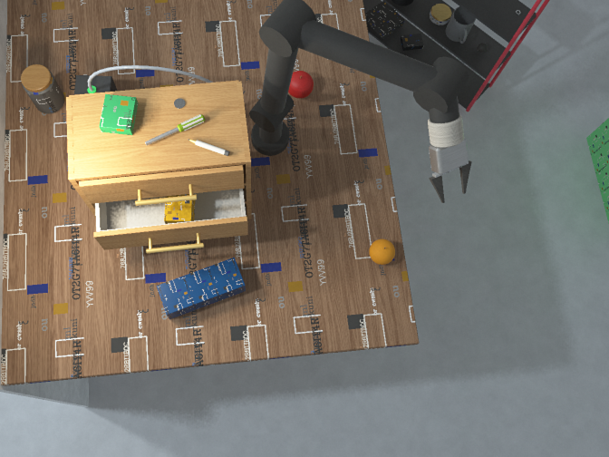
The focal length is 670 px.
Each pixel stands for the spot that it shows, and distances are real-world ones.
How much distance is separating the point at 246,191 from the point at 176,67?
0.54 metres

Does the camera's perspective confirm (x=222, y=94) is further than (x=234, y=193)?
No

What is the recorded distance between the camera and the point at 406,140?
9.561 feet

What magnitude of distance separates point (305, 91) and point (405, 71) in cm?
54.7

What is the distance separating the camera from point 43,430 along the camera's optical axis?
8.052 feet

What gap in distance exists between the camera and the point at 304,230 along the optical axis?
1.79m

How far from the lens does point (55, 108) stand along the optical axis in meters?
1.82

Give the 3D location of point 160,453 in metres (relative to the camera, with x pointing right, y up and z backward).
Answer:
(-0.530, -0.831, -2.461)

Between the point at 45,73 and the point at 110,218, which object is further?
the point at 45,73

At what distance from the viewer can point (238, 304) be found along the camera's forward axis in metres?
1.72

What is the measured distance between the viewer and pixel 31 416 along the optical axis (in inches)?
97.05

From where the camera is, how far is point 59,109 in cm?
183.2

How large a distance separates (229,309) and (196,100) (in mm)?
551

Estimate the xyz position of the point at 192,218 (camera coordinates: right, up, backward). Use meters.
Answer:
(-0.265, 0.022, -1.580)

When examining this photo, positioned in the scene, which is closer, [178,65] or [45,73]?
[45,73]

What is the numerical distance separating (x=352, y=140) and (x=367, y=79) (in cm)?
19.8

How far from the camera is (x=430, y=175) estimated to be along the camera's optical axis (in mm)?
2872
